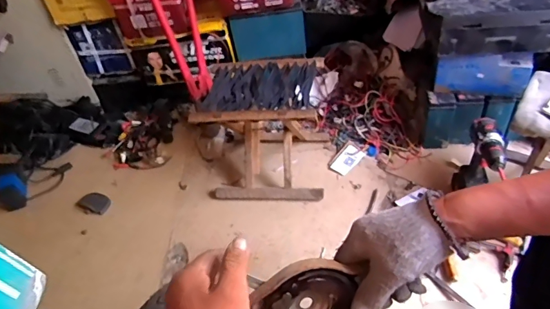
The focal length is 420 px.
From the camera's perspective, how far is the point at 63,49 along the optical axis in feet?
4.56

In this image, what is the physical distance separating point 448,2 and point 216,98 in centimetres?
63.0

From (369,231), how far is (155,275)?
0.76 m

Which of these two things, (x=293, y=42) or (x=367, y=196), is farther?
(x=293, y=42)

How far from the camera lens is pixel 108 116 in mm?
1546

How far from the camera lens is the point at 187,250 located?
1097 mm

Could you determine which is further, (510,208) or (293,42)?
(293,42)

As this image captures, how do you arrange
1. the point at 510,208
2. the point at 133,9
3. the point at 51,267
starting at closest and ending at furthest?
the point at 510,208 < the point at 51,267 < the point at 133,9

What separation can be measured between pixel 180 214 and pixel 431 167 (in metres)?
0.72

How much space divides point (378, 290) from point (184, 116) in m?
1.17

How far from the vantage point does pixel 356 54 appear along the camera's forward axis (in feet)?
4.58

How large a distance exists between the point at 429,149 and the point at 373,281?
0.89 m

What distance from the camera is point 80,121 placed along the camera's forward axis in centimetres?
146.7

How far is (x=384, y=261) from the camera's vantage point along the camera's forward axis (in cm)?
40.6

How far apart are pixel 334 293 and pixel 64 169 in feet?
3.88

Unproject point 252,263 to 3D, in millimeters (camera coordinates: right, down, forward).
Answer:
(-54, 267, 1027)

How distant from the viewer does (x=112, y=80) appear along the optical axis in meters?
1.48

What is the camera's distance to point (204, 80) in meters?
1.35

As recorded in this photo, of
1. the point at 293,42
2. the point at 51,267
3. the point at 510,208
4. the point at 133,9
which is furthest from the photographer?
the point at 293,42

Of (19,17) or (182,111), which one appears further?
(182,111)

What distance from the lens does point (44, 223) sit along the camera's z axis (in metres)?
1.23

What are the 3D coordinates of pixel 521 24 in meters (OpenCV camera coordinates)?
(0.595, -0.314, 0.983)

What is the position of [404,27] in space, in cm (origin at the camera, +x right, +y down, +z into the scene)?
(41.7, -40.8, 133.1)
